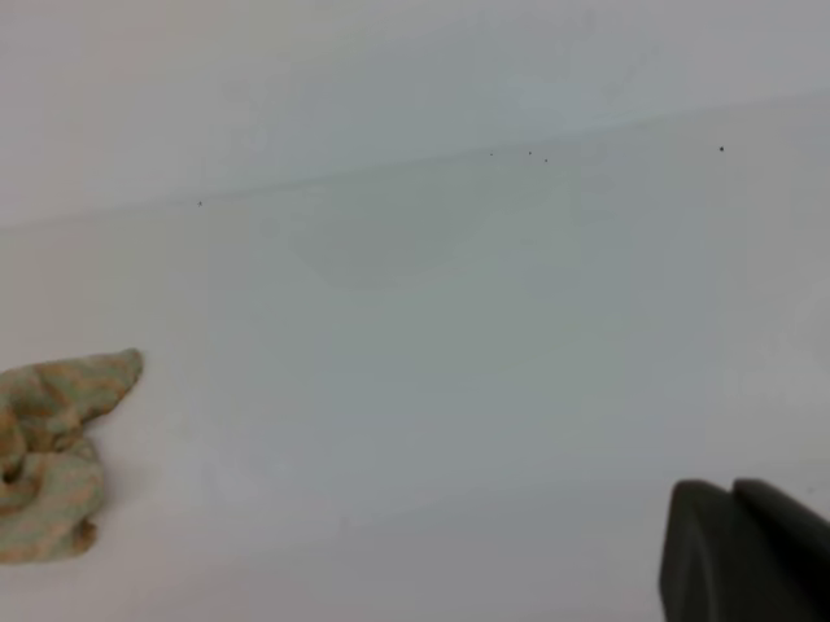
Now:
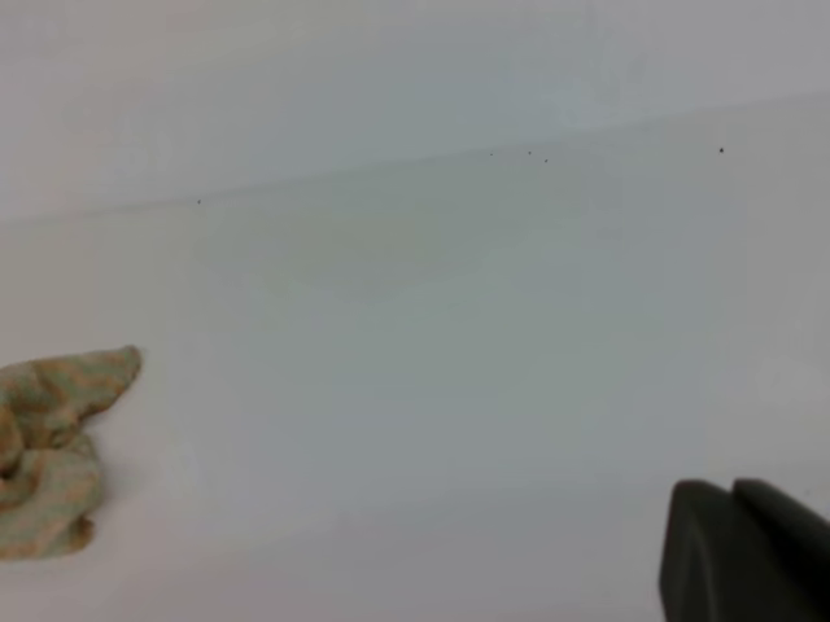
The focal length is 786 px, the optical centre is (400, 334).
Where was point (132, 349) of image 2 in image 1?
[134, 352]
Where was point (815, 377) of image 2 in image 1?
[813, 376]
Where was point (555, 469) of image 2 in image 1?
[555, 470]
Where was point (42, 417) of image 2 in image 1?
[44, 421]
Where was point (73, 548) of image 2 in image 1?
[75, 551]
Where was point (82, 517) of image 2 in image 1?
[84, 520]
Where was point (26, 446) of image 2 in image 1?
[29, 450]
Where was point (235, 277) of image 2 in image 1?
[235, 280]
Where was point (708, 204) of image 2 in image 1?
[707, 204]
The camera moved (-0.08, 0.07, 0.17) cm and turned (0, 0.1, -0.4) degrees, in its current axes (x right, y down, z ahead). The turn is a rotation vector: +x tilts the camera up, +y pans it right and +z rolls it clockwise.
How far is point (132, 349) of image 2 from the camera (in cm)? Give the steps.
Match in image 1: (134, 352)
Lens distortion: small
With the camera's turn undone = (134, 352) rotated by (0, -0.1, 0.4) degrees = (132, 350)
Parallax in y = 350 - 349 = 1 px, too small to triangulate
Estimated depth: about 46.8 cm
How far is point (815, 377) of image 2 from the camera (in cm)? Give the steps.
Match in image 1: (813, 376)
Lens distortion: small
With the camera's turn undone = (813, 376) rotated by (0, -0.1, 0.4) degrees = (811, 379)
Parallax in x = 811 - 815 = -4 px, too small to triangulate
Estimated depth: about 38.6 cm
